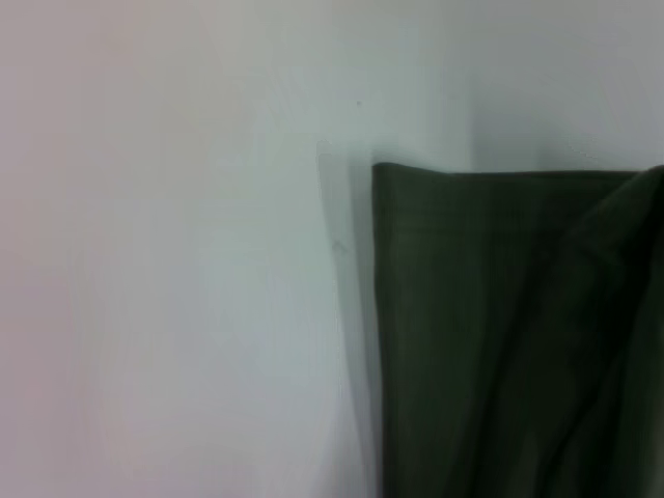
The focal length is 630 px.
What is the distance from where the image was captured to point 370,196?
19.9 centimetres

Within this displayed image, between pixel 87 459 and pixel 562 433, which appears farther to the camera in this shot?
pixel 562 433

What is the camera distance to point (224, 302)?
0.176 meters

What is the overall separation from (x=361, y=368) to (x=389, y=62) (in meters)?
0.099

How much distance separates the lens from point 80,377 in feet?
0.524

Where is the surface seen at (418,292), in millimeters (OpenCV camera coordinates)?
(29, 12, 199)

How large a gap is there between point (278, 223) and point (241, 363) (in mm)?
42

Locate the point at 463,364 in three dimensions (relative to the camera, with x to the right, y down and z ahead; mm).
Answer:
(44, 36, 203)

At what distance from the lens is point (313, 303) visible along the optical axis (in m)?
0.187

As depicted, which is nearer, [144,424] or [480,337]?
[144,424]

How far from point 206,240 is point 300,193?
32 millimetres

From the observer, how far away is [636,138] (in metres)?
0.248

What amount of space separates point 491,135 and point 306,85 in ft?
0.227

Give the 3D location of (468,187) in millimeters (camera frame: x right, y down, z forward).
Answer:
(48, -22, 212)

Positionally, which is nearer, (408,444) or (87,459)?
(87,459)

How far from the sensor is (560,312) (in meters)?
0.208

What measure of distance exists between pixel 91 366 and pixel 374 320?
81mm

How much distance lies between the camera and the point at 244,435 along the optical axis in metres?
0.174

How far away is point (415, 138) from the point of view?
0.683 feet

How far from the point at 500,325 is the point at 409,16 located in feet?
0.352

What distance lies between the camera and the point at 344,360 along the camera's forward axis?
0.189m
